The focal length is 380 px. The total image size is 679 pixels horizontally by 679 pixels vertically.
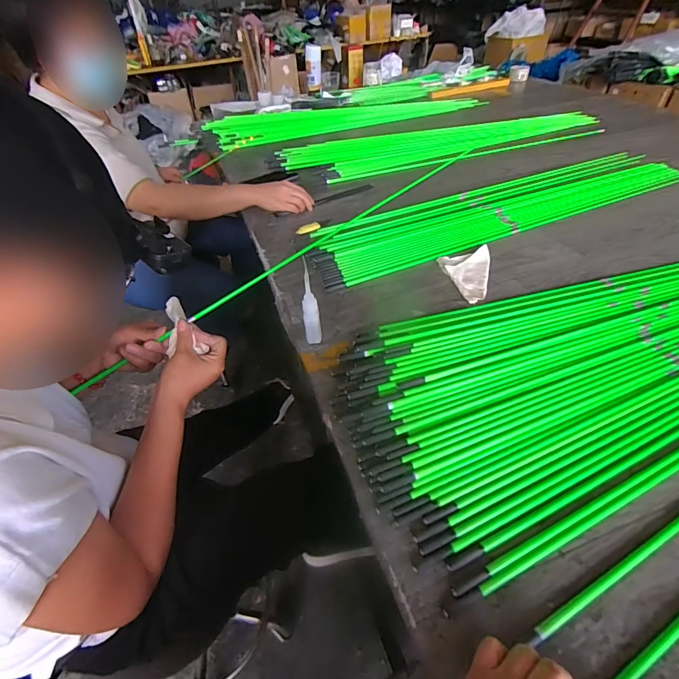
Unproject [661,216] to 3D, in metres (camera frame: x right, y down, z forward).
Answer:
(0.660, -0.254, 0.803)

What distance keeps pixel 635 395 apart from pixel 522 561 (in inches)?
10.59

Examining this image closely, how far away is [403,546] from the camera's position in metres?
0.375

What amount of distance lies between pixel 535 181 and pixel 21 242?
1034 millimetres

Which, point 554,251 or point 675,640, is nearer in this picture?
point 675,640

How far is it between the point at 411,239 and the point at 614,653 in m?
0.651

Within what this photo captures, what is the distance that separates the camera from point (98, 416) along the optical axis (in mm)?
1628

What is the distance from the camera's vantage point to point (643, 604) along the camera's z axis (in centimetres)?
33.8

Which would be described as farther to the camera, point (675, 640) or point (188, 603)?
point (188, 603)

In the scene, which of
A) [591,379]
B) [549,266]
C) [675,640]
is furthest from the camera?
[549,266]

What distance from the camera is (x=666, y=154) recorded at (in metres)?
1.024

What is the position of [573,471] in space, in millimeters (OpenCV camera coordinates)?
(252, 142, 423)

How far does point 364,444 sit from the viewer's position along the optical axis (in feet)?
1.475

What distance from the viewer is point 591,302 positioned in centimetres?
60.7

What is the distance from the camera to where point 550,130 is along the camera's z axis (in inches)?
46.41

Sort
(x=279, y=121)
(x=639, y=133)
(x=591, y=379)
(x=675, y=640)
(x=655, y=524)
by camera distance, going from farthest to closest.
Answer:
(x=279, y=121) > (x=639, y=133) > (x=591, y=379) > (x=655, y=524) > (x=675, y=640)

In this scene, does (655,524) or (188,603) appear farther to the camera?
(188,603)

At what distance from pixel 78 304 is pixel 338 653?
1.018 meters

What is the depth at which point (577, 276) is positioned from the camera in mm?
668

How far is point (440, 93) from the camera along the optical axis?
158.3cm

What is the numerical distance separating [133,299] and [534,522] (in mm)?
1187

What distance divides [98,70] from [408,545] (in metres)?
1.278

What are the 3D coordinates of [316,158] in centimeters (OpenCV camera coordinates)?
(-6.7, -52.5, 110.1)
